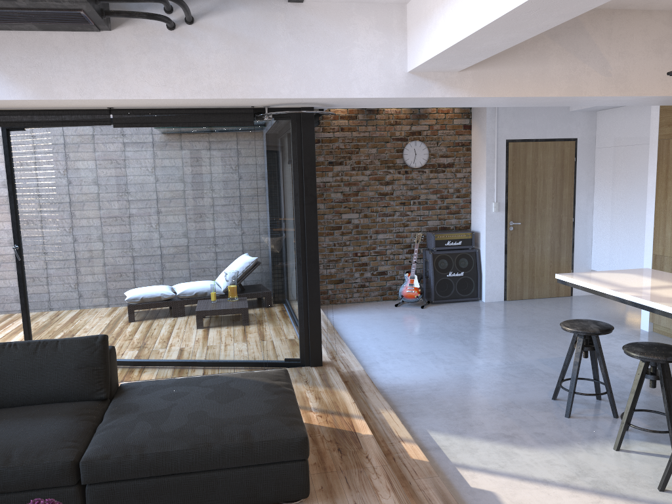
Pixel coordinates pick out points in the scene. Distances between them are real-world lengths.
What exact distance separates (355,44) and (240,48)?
77 cm

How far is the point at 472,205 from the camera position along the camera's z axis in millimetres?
7988

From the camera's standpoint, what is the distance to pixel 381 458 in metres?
3.16

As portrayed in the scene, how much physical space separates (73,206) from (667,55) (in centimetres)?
479

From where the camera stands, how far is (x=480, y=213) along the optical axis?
25.4 feet

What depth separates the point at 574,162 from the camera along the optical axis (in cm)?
771

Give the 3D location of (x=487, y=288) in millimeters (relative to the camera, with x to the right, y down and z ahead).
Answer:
(2015, 366, 7750)

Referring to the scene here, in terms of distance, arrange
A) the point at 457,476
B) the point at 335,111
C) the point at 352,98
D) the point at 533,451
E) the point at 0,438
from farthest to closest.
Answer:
the point at 335,111 → the point at 352,98 → the point at 533,451 → the point at 457,476 → the point at 0,438

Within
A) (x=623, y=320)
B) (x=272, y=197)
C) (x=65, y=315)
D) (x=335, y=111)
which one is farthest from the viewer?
(x=335, y=111)

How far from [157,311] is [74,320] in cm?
75

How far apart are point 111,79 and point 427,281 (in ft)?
16.8

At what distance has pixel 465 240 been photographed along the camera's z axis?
7766 mm

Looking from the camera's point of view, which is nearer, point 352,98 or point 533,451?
point 533,451

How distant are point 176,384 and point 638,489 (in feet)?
8.56

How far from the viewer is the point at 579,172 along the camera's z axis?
7.75 metres

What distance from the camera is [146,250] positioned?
4776 mm

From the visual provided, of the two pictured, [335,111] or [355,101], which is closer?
[355,101]

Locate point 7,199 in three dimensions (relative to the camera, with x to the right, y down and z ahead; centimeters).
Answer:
(-393, -74, 697)

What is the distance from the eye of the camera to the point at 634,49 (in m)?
4.29

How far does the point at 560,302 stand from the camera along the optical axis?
764cm

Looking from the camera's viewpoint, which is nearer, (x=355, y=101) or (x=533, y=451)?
(x=533, y=451)

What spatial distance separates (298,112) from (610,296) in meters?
2.53

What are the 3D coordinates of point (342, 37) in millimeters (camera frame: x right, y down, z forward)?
(46, -1504, 3908)
